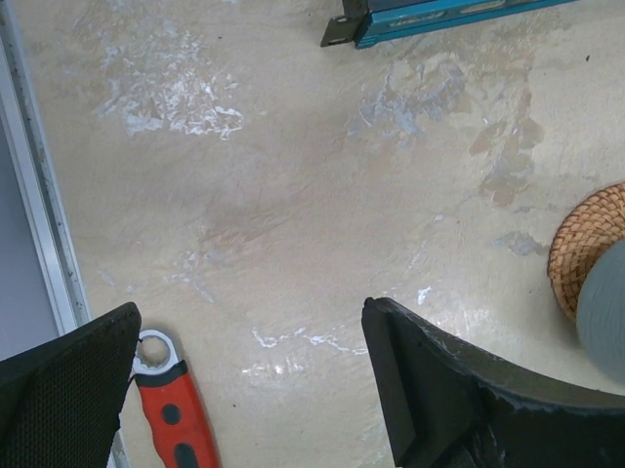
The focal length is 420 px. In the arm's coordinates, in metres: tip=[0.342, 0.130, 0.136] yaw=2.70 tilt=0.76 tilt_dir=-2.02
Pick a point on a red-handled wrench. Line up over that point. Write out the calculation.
Red-handled wrench: at (175, 413)
Where the gripper would land: (266, 263)
Error right in the image ≈ -0.057 m
Error up in the image ≈ -0.094 m
Image right, in the arm's axes = (cos(yaw), sin(yaw)) = (cos(2.70), sin(2.70)) = (-0.904, 0.427)
Image up, in the arm's axes = (-sin(yaw), cos(yaw)) = (-0.427, -0.904)
Move = error right · image right + error up · image up = -0.057 · (-0.904, 0.427) + (-0.094) · (-0.427, -0.904) = (0.092, 0.061) m
Goal = tip + move = (0.342, 0.130) + (0.092, 0.061) = (0.434, 0.191) m
Length of the move = √(0.092² + 0.061²) = 0.110 m
Lined up to begin with (within 0.02 m)? 0.110 ≥ 0.02, so no
